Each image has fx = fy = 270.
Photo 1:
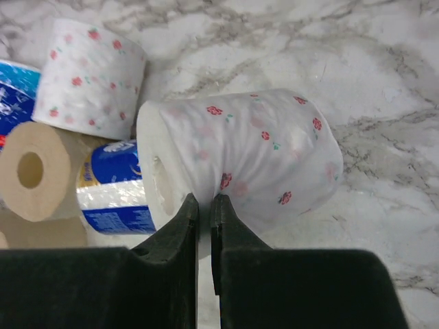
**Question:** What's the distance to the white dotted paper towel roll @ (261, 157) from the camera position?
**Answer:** 6.1 inches

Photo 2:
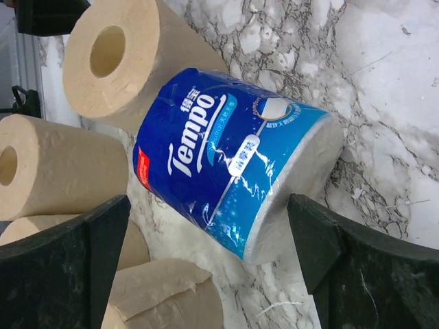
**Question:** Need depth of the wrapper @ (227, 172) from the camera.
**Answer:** 5.7 inches

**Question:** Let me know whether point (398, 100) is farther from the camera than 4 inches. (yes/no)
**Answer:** yes

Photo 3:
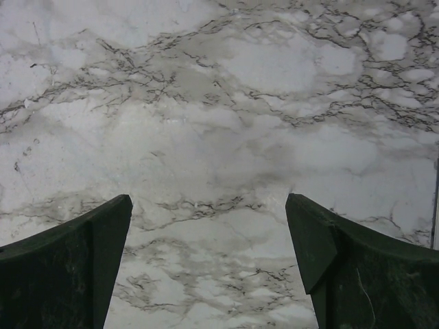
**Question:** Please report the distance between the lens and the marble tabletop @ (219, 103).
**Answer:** 9.5 inches

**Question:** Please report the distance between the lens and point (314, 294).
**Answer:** 4.3 inches

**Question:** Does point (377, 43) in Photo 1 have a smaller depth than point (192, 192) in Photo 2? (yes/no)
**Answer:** no

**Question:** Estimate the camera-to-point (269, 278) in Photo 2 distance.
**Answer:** 9.2 inches

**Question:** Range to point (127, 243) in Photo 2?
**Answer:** 11.1 inches

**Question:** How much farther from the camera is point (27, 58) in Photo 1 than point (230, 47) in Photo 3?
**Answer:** 8.8 inches

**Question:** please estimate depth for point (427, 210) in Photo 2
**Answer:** 7.2 inches

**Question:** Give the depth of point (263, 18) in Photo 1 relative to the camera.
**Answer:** 12.3 inches

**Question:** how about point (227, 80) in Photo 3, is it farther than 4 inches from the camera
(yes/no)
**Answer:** yes

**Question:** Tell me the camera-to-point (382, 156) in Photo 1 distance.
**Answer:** 10.4 inches

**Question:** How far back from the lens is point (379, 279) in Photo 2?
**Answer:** 2.6 inches

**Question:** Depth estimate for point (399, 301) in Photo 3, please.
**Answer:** 2.4 inches

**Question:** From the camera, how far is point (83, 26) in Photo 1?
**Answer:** 11.0 inches

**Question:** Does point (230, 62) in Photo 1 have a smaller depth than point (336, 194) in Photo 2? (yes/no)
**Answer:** no

